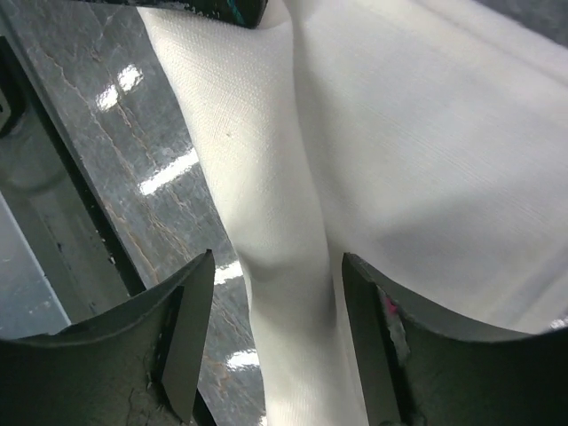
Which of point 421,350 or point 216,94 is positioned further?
point 216,94

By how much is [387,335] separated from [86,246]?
26.5 centimetres

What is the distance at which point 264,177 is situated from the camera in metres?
0.131

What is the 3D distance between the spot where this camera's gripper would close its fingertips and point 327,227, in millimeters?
30

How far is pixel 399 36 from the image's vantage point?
4.84 inches

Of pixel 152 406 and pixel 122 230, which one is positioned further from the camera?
pixel 122 230

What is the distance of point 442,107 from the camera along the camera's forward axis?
12.3 centimetres

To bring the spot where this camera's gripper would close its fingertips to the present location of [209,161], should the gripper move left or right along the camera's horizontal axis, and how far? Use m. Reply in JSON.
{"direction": "left", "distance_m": 0.027}

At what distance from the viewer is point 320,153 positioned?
0.152m

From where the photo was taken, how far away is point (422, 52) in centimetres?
12.1

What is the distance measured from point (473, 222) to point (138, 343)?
0.393 feet

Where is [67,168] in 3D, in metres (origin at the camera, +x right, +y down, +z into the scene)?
(-0.162, -0.034, 0.259)

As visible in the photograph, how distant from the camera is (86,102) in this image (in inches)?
8.82

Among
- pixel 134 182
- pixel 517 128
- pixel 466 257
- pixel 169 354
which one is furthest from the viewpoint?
pixel 134 182

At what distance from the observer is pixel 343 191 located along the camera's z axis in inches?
6.02

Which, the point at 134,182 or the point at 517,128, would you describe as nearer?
the point at 517,128

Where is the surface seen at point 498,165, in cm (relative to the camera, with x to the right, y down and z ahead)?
(7.5, -1.7, 12.0)

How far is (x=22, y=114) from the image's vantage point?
0.871 ft

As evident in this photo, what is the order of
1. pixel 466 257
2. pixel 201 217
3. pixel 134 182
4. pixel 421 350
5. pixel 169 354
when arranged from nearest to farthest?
1. pixel 421 350
2. pixel 169 354
3. pixel 466 257
4. pixel 201 217
5. pixel 134 182

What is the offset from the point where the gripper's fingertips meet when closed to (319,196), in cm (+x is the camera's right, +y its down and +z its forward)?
(1.9, -2.9, 1.0)

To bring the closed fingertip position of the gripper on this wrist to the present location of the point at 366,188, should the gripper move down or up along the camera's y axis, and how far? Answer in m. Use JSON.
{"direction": "up", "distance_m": 0.031}

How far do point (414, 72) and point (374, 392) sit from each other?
10.9 cm

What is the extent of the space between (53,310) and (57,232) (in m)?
0.106

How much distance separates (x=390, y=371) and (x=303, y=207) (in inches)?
2.76

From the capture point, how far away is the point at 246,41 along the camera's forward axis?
126 mm

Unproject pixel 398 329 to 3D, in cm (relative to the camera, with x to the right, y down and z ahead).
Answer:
(2.7, 2.7, 8.1)
